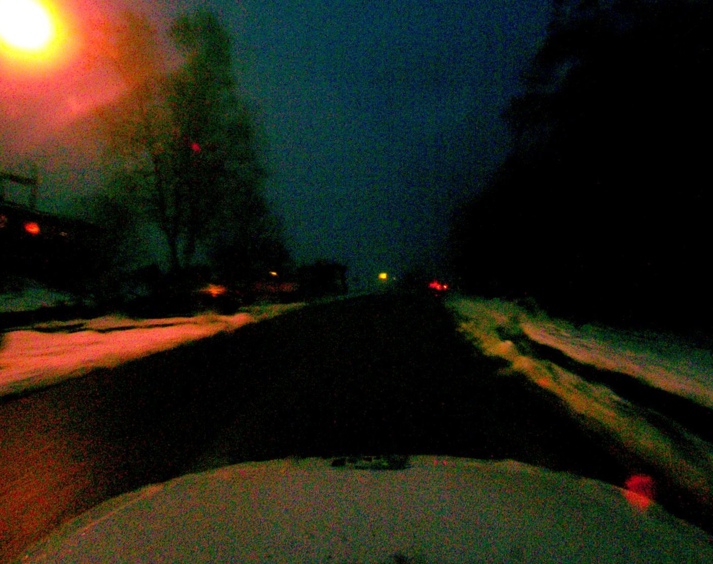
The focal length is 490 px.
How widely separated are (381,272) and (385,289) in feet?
7.12

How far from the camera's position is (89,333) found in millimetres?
13662

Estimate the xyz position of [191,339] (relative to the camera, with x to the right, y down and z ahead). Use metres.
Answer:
(-3.89, 1.34, 11.74)

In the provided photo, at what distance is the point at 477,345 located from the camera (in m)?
10.3

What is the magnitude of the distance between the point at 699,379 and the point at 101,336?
12576 millimetres

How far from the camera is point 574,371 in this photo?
6475 millimetres

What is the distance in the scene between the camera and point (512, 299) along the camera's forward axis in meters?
21.4

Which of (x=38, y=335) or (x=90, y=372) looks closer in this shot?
(x=90, y=372)

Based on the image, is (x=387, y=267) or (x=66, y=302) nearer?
(x=66, y=302)

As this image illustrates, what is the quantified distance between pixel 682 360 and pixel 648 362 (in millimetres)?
551

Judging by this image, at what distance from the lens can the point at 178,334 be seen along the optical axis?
1222 centimetres

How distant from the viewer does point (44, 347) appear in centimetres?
1090

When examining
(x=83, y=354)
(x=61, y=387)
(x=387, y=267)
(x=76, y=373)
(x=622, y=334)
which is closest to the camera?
(x=61, y=387)

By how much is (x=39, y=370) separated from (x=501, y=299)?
63.1 ft

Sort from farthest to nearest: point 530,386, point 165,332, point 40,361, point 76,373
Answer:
point 165,332 > point 40,361 > point 76,373 > point 530,386

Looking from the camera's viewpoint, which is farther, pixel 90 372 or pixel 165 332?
pixel 165 332

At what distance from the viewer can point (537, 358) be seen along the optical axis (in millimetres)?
7611

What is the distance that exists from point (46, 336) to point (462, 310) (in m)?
13.5

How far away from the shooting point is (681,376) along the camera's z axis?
589 centimetres

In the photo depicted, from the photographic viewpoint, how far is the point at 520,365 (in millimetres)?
7529

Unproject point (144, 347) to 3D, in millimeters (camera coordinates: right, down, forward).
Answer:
(-4342, 1314, 10183)

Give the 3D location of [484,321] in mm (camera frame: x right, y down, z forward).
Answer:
(3777, 1126, 14211)

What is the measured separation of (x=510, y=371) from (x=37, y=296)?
18659 millimetres
